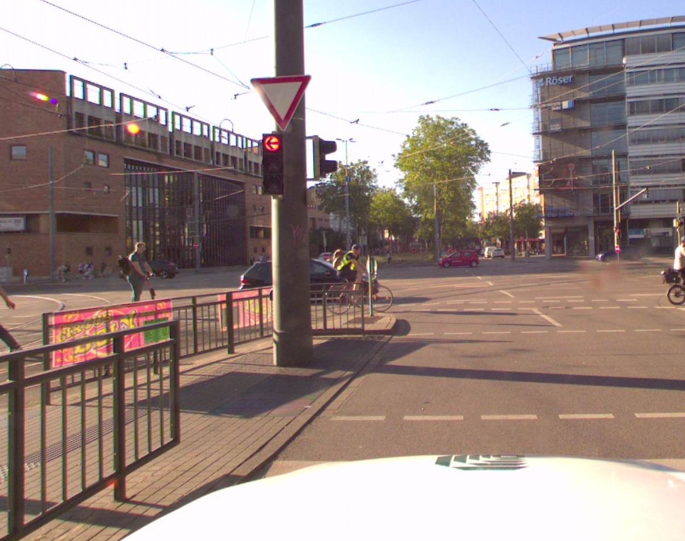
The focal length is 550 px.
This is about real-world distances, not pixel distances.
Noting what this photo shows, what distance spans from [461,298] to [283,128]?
10765 mm

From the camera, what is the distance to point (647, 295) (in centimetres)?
1504

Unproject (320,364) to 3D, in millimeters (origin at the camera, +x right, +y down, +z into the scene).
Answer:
(-219, 1262, 7809)

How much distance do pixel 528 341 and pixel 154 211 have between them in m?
66.7

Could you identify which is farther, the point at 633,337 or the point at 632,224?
the point at 632,224

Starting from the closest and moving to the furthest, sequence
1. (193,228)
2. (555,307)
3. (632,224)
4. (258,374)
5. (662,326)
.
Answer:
(258,374), (662,326), (555,307), (632,224), (193,228)

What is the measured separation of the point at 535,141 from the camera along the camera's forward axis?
196 feet

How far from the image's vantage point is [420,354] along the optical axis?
824 cm

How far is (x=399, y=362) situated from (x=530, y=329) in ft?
11.3

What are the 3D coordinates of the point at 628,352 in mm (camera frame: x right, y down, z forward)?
(4135, 1198, 7288)

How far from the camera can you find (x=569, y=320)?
10.8 meters

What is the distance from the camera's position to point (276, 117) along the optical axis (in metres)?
7.82

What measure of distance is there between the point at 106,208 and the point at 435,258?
36.0 metres

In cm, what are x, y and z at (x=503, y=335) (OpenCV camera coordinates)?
(286, 115, 937)

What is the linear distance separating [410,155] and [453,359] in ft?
213

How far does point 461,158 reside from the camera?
64.4 metres

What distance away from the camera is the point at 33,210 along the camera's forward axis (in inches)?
2409

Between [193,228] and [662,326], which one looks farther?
[193,228]

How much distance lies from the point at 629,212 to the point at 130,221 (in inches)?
2197

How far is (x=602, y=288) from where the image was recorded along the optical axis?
17892 mm

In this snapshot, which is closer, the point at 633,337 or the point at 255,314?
the point at 633,337

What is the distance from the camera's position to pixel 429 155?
6569cm

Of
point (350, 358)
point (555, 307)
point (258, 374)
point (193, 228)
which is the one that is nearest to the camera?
point (258, 374)
